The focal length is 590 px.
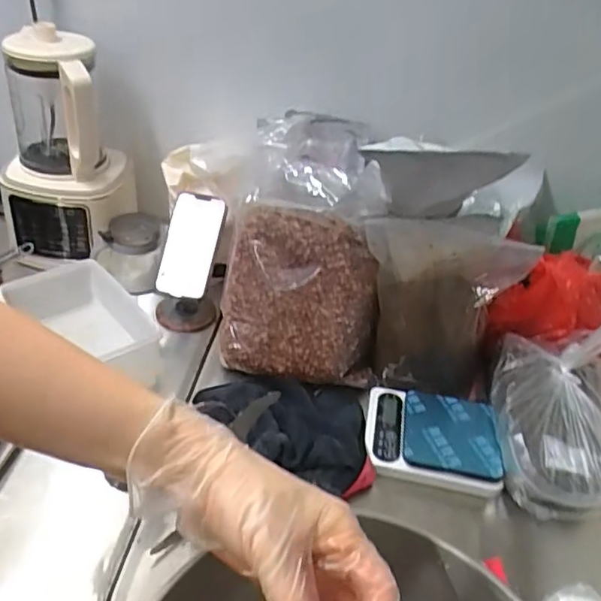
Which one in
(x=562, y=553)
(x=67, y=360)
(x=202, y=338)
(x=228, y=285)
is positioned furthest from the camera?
(x=202, y=338)

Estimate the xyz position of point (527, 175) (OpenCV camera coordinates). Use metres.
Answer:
(0.407, -0.225, 1.055)

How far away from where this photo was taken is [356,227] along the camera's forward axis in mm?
797

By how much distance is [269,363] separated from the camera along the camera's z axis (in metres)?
0.807

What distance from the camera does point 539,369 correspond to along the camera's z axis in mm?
765

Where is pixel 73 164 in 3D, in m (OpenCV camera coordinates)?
(-0.354, -0.213, 0.918)

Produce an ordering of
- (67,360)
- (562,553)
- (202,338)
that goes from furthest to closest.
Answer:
(202,338) → (562,553) → (67,360)

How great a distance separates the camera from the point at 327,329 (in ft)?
2.574

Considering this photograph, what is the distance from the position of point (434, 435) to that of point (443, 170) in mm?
333

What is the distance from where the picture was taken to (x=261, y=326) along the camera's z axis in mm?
797

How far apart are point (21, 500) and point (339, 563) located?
1.590 feet

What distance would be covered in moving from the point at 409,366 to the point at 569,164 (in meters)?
0.512

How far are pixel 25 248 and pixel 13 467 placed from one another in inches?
12.41

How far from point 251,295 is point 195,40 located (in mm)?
530

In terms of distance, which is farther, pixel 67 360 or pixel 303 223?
pixel 303 223

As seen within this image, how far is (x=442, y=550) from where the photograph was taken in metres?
0.392

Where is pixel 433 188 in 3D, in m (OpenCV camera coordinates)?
(0.161, -0.135, 0.709)

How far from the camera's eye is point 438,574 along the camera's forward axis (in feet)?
1.327

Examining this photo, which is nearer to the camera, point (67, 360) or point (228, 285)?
point (67, 360)

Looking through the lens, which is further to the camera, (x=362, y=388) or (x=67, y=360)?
(x=362, y=388)

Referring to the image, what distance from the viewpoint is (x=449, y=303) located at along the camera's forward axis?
0.774 m

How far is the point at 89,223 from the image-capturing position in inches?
36.44

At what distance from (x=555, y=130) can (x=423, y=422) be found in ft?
1.877
